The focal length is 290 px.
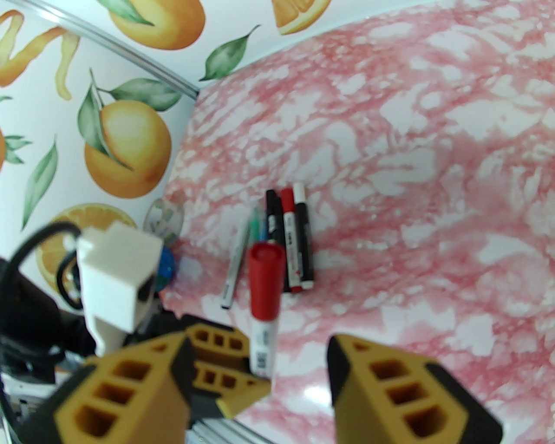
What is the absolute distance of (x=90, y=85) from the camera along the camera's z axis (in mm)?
623

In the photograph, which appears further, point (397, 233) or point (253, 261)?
point (397, 233)

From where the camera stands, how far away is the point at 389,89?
1.138 feet

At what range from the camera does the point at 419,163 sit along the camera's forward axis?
0.291m

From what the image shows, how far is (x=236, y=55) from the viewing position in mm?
657

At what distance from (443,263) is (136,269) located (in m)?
0.268

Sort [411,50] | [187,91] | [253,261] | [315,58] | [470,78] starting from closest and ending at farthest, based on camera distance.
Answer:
1. [253,261]
2. [470,78]
3. [411,50]
4. [315,58]
5. [187,91]

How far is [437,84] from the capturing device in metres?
0.294

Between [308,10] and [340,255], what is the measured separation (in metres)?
0.474

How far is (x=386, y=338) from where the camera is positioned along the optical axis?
0.255 meters

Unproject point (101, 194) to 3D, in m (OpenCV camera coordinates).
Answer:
(-0.415, -0.039, 0.673)

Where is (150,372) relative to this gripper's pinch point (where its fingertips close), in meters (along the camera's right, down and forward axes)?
(-0.031, -0.006, -0.027)

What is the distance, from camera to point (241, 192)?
495 millimetres

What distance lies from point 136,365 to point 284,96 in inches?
19.98

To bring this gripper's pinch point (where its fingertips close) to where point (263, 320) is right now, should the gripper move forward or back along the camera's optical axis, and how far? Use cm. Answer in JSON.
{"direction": "forward", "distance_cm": 4.6}

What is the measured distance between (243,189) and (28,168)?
1.787ft

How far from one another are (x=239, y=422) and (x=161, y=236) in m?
0.401

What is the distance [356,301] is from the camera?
0.295 meters

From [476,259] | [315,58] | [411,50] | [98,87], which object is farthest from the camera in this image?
[98,87]

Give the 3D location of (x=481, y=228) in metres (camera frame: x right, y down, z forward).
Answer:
(0.218, 0.019, 0.220)

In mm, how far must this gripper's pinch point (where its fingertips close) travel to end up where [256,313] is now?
45

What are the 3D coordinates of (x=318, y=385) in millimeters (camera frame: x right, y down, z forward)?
(68, 205, 284)

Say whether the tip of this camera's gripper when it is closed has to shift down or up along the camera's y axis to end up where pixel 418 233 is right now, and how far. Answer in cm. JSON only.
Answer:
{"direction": "up", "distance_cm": 2.3}

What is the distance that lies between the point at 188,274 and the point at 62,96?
0.569 m

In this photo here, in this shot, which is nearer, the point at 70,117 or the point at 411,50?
the point at 411,50

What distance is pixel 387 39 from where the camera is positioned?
372mm

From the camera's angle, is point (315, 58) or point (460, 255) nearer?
point (460, 255)
